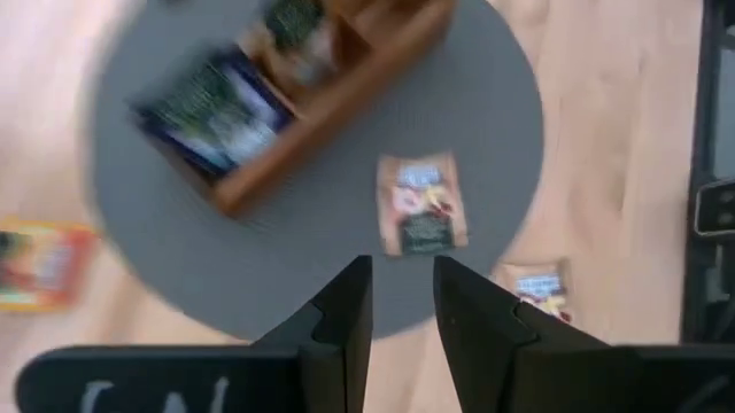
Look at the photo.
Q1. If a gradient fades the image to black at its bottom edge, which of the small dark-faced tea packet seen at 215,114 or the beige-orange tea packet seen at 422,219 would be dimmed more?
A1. the beige-orange tea packet

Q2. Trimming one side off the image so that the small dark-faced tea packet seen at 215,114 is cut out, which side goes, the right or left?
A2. left

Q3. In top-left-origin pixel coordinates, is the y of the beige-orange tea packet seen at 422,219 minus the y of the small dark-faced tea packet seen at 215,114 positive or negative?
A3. positive

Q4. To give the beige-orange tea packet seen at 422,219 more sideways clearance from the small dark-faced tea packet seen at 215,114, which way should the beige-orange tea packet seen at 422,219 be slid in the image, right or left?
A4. right

